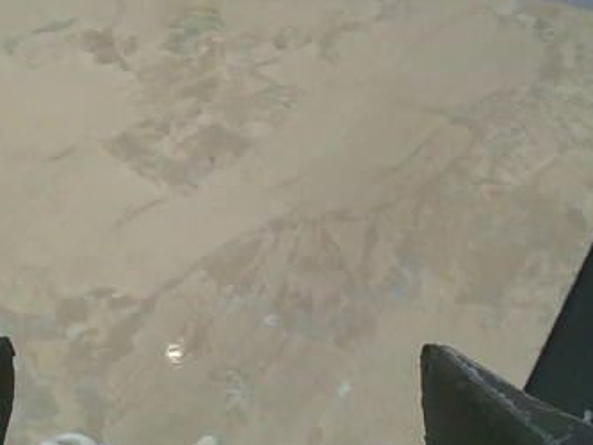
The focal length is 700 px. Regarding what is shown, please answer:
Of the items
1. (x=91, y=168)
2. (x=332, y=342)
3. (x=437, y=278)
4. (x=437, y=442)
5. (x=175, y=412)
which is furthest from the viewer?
(x=91, y=168)

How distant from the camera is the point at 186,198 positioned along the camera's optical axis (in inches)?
16.65

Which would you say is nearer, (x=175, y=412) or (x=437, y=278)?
(x=175, y=412)

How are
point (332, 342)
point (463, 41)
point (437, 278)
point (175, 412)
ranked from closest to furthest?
point (175, 412)
point (332, 342)
point (437, 278)
point (463, 41)

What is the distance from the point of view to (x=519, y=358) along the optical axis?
1.146 feet

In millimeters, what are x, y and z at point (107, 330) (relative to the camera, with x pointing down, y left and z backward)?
(55, 96, -347)

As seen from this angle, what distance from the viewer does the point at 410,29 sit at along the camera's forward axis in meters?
0.589

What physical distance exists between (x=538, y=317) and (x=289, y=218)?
5.84 inches

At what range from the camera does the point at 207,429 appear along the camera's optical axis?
0.310 meters

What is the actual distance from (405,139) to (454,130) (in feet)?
0.122

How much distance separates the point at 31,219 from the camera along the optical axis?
40.3 centimetres

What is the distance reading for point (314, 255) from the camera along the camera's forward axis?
15.49 inches

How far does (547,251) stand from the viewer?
406mm

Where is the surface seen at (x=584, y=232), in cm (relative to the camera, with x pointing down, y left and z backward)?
(0.6, -16.9, -41.9)

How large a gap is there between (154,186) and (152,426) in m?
0.169

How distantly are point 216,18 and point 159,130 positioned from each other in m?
0.164

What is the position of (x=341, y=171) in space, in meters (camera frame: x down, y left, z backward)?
(-0.032, -0.028, -0.449)

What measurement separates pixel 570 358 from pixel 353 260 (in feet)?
0.399

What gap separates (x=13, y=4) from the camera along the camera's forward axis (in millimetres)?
598

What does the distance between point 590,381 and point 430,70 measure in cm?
28.2

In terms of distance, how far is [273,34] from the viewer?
57.3 centimetres

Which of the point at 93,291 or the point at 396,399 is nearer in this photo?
the point at 396,399

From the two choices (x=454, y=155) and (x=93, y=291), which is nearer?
(x=93, y=291)
